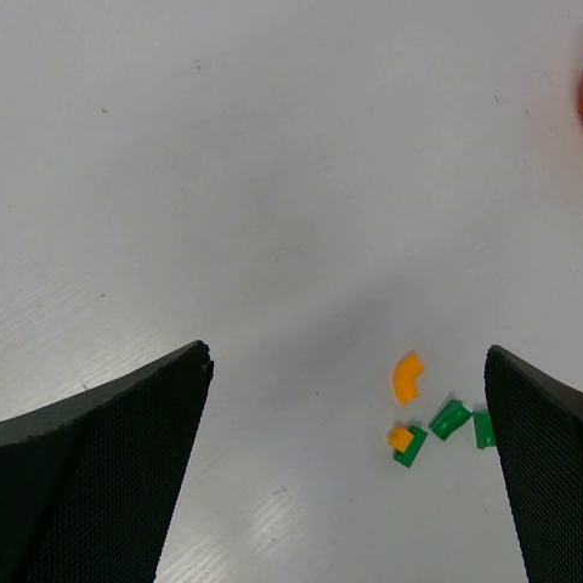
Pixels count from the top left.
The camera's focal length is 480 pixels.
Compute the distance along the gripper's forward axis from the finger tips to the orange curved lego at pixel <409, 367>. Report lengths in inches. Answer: 4.9in
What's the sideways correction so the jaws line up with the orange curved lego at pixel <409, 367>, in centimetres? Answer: Right by 4.3cm
